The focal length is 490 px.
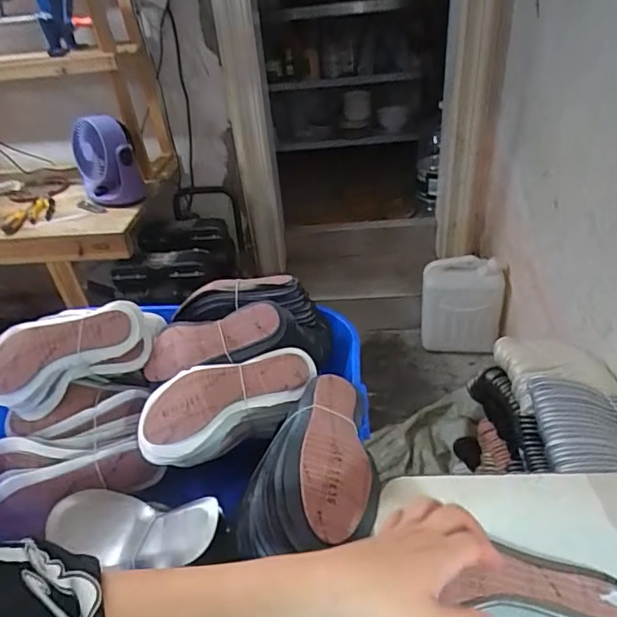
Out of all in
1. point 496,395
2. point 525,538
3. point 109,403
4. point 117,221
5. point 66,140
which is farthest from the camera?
point 66,140

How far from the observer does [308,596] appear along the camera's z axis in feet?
1.09

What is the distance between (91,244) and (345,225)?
1019 millimetres

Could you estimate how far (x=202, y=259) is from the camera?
144.4 cm

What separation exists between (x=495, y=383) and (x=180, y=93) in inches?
54.13

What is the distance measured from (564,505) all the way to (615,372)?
0.55 m

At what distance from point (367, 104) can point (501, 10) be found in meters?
1.19

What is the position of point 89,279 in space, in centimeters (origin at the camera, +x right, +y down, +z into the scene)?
(-62.0, -8.4, 140.4)

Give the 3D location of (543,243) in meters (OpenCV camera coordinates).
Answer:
(0.599, -0.166, 1.261)

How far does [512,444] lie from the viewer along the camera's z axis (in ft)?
3.35

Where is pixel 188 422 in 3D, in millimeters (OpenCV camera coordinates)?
(-152, 145, 627)

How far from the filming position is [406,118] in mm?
2280

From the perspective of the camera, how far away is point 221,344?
70.3 cm

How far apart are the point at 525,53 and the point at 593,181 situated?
0.42 metres

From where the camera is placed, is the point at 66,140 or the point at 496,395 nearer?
the point at 496,395

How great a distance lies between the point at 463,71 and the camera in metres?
1.28

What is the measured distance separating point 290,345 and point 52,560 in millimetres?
398

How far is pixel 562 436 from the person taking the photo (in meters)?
0.76

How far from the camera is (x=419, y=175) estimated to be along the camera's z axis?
1.90m

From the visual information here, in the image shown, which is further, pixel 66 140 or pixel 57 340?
pixel 66 140

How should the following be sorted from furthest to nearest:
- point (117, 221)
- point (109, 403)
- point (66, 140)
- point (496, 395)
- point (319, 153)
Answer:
point (319, 153)
point (66, 140)
point (117, 221)
point (496, 395)
point (109, 403)

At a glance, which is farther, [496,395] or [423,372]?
[423,372]

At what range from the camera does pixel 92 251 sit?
129.9cm
